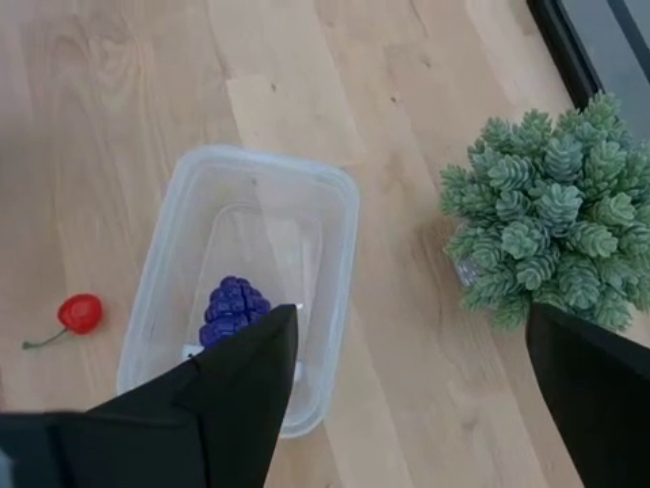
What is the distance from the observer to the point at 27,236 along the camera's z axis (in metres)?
0.327

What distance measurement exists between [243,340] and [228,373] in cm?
1.4

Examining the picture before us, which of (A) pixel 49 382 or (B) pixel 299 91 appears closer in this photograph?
(A) pixel 49 382

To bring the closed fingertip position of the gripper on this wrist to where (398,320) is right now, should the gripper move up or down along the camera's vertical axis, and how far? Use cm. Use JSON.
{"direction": "down", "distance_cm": 3.9}

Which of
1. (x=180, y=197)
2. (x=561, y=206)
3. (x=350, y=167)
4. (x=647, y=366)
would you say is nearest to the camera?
(x=647, y=366)

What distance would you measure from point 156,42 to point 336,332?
28.3 centimetres

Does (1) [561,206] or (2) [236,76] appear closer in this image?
(1) [561,206]

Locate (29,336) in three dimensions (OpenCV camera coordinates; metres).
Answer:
(-0.195, 0.062, 0.309)

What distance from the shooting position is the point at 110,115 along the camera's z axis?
1.163ft

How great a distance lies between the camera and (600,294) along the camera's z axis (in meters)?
0.229

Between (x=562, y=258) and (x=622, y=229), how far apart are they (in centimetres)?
3.4

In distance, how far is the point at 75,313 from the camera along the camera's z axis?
0.972 feet

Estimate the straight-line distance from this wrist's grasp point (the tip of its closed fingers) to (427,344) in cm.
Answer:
23.0

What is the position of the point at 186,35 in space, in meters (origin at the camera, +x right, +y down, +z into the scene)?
(-0.114, -0.174, 0.378)

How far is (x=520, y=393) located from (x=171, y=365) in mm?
255

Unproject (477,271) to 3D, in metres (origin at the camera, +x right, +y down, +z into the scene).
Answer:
(0.091, 0.016, 0.252)

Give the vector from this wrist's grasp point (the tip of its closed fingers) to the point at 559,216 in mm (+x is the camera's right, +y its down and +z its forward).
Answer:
(97, -33, 103)

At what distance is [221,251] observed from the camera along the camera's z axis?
33.2 cm

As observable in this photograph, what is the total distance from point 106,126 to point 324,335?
234mm

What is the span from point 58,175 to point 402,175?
25.9 centimetres

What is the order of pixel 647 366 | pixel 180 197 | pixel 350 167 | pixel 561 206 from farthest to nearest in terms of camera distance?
1. pixel 350 167
2. pixel 180 197
3. pixel 561 206
4. pixel 647 366

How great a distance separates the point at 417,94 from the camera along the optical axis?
0.378 metres

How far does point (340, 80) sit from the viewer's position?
1.235 ft

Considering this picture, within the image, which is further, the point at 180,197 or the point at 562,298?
the point at 180,197

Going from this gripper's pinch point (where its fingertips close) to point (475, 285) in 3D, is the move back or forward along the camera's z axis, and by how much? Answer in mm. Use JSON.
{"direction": "forward", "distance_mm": 142}

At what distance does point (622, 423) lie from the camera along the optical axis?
0.217ft

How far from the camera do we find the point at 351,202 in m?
0.291
